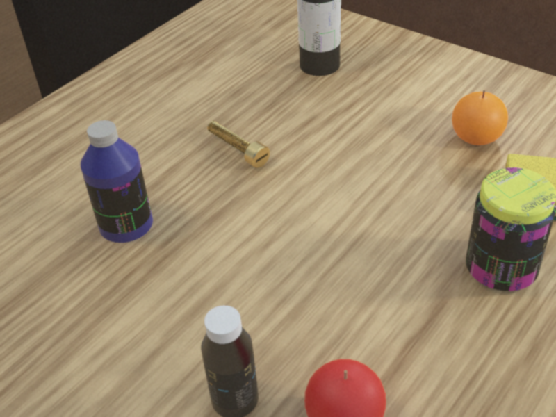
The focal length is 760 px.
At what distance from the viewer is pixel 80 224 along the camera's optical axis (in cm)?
89.4

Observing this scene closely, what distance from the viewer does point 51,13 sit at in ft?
5.929

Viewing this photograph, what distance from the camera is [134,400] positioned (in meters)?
0.714

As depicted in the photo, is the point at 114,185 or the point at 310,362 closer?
the point at 310,362

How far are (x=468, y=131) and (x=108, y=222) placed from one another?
44.8 centimetres

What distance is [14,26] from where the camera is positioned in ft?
8.371

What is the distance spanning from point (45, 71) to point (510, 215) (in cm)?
147.9

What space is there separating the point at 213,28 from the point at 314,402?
0.740 meters

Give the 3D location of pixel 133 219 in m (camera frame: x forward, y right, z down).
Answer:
(0.851, -0.162, 0.012)

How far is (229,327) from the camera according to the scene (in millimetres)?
625

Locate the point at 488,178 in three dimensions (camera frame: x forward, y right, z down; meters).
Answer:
(0.751, 0.208, -0.030)

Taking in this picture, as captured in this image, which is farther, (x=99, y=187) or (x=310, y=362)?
(x=99, y=187)

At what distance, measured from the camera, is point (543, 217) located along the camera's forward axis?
72.0 centimetres

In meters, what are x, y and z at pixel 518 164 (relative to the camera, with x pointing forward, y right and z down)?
(0.881, 0.280, -0.051)

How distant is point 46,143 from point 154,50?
25.5cm

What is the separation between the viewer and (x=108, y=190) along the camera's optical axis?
0.814m

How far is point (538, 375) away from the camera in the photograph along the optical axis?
0.712 m

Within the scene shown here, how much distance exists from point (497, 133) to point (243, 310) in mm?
393

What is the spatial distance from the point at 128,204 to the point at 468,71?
0.541 m

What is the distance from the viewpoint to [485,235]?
0.748 m
